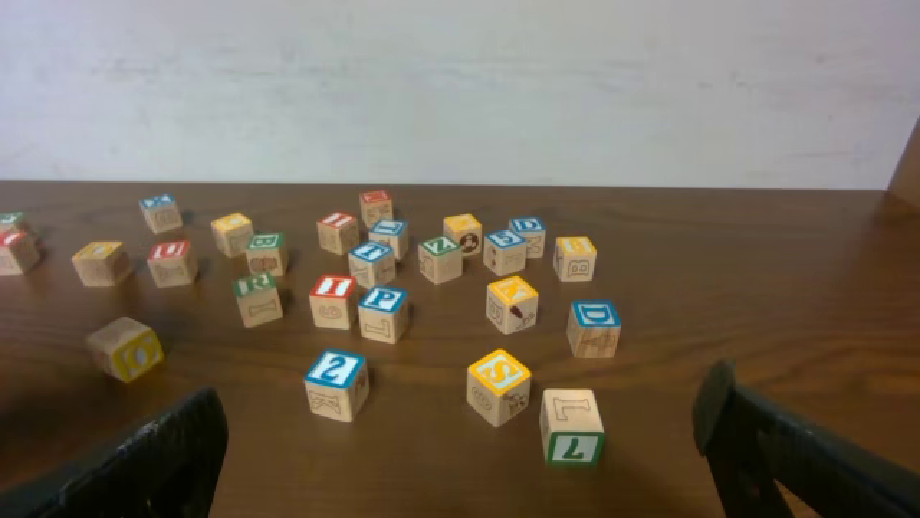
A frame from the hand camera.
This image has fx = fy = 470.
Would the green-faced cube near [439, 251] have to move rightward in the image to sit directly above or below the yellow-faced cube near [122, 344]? no
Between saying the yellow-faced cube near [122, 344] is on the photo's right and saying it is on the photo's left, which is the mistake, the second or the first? the first
